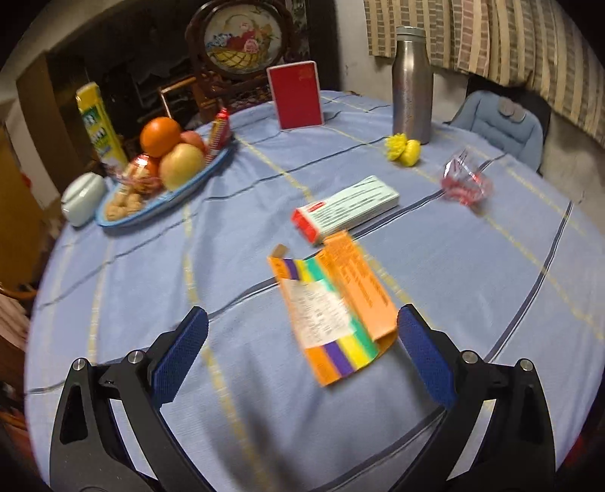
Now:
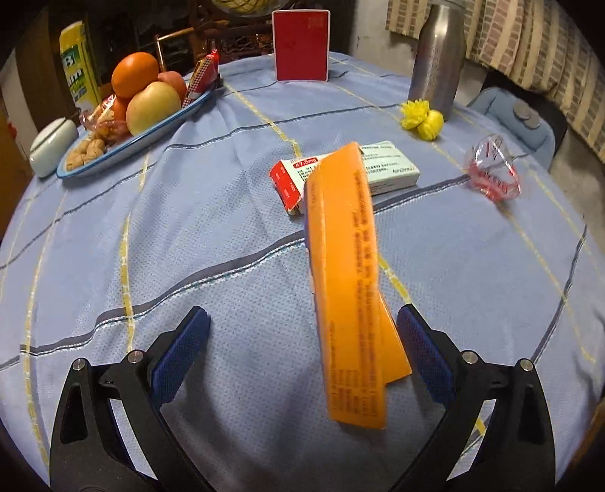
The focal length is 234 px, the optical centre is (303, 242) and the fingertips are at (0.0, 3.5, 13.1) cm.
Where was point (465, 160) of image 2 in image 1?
[440, 177]
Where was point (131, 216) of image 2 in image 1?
[189, 254]
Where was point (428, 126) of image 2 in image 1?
[408, 154]
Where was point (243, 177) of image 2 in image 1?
[270, 219]
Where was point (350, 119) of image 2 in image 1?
[347, 159]
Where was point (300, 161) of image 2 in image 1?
[311, 206]
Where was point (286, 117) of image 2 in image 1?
[296, 165]
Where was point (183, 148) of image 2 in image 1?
[218, 200]
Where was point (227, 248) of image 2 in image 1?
[270, 269]
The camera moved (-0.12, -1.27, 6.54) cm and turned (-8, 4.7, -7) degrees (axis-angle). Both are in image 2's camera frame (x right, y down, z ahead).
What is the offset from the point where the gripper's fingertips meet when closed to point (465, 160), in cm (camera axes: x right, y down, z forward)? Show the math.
Match in image 1: (440, 177)
Lens distortion: too large to triangulate
Depth by eye ≈ 18.1 cm
Right of the camera ≈ 16.2 cm
Down from the camera ≈ -8.1 cm
Offset = (right, down, depth) − fingertips = (16.2, -8.1, 18.1) − (0.0, 3.5, 13.1) = (16.2, -11.6, 5.0) cm
Between the fingers? no
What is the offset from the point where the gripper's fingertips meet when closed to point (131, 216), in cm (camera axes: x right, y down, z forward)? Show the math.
Match in image 1: (189, 254)
Lens distortion: too large to triangulate
Depth by eye ≈ 14.6 cm
Right of the camera ≈ -13.5 cm
Down from the camera ≈ -2.0 cm
Offset = (right, down, depth) − fingertips = (-13.5, -2.0, 14.6) − (0.0, 3.5, 13.1) = (-13.5, -5.5, 1.5) cm
Between the fingers? no
